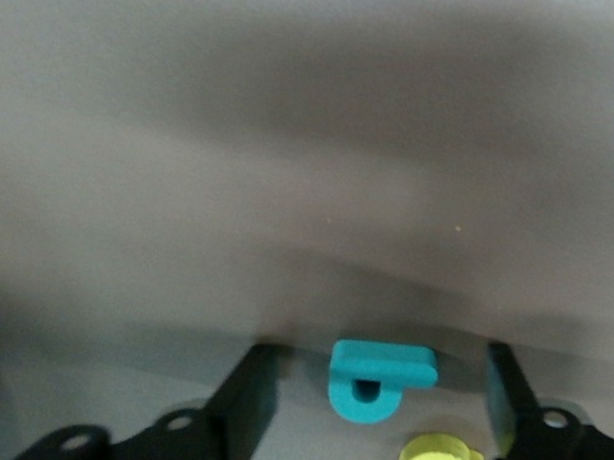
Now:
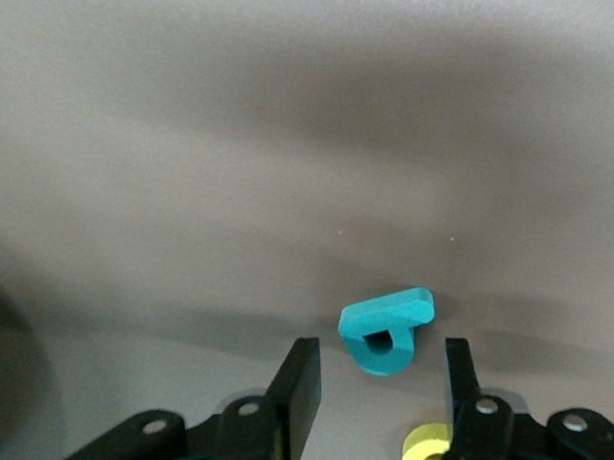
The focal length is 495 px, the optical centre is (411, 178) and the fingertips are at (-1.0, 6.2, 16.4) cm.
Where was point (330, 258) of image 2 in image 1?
[318, 265]
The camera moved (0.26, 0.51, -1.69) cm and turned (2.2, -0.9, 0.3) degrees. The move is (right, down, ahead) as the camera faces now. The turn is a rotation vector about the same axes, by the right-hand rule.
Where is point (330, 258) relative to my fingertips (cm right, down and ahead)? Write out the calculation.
In image 1: (318, 265)
Lens distortion: small
Corrected for the turn = (318, 265) rotated by (-2.2, 0.9, -0.3) degrees = (326, 285)
Parallax in y = 285 - 258 = 27 px
Pixels from centre = 285 - 178 = 107 px
Depth = (focal length * move down - pixels from centre * move ahead) / parallax = (495 * 0.51 - 107 * (-1.69)) / 27 = (252.45 - (-180.83)) / 27 = 433.28 / 27 = 16.0 cm
Right of the camera = (x - centre x) * depth / focal length = (330 - 411) * 16.0 / 495 = -2.6 cm
Down from the camera = (y - centre y) * depth / focal length = (258 - 178) * 16.0 / 495 = 2.6 cm
Offset = (right, down, depth) - fingertips = (-2.6, 2.6, 16.0) - (-1.0, 6.2, 16.4) = (-1.6, -3.6, -0.4) cm
If I closed now, would that point be between the fingertips? no
